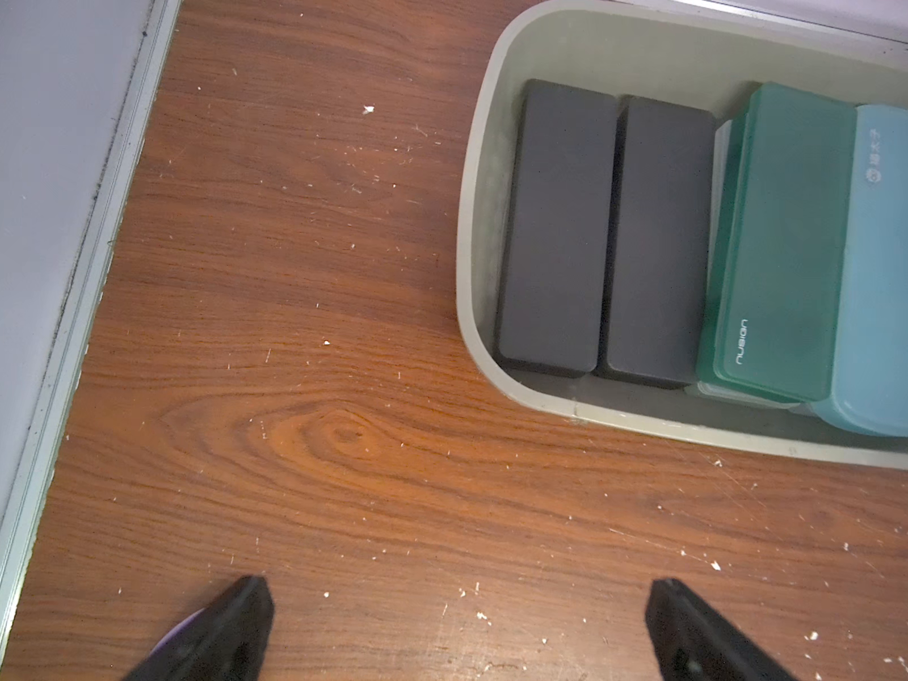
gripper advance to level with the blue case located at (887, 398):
0.144 metres
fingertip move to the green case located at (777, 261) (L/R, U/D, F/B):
right: 0.209 metres, up: 0.029 metres, forward: 0.187 metres
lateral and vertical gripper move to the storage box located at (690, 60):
right: 0.166 metres, up: 0.143 metres
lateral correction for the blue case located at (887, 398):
right
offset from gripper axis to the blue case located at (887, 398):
right: 0.275 metres, down: 0.043 metres
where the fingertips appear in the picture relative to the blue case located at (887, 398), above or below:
below
